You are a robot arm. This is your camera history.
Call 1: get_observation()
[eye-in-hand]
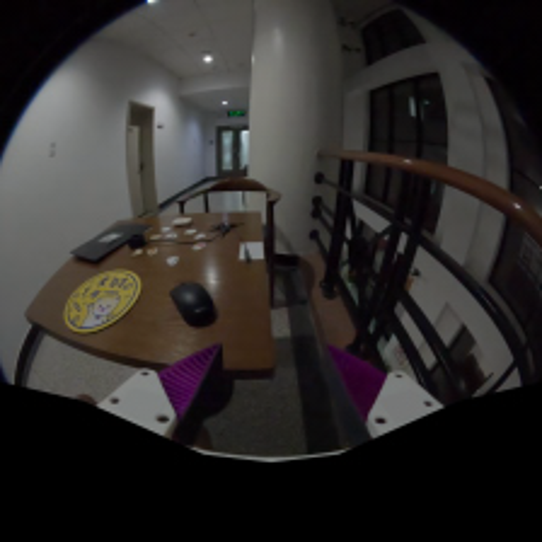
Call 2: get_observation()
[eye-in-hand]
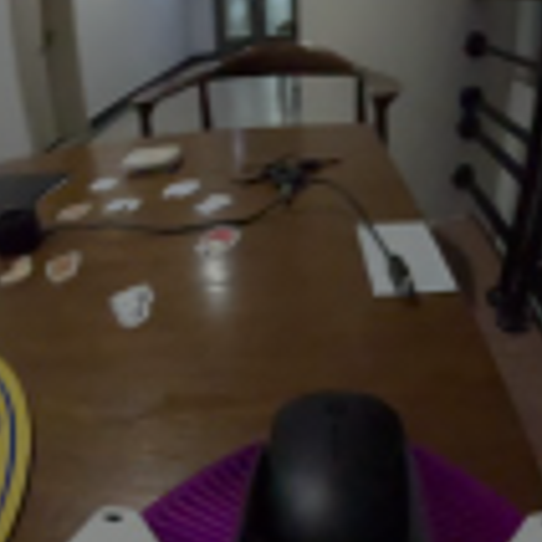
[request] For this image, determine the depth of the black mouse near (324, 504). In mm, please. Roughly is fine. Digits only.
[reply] 131
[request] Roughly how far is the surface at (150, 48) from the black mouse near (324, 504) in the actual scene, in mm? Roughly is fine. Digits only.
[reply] 5724
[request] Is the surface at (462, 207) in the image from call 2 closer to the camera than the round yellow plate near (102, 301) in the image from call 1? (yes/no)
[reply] No
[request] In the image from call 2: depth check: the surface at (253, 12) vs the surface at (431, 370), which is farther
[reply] surface at (253, 12)
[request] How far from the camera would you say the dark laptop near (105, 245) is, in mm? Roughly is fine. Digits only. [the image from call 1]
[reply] 540
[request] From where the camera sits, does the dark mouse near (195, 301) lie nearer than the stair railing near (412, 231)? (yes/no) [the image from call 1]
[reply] Yes
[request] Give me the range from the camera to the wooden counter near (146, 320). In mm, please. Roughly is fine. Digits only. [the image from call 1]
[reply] 311
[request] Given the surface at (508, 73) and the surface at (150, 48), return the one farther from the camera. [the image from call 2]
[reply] surface at (150, 48)
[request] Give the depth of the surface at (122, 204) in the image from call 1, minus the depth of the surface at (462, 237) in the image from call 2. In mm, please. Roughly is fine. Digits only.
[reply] 892
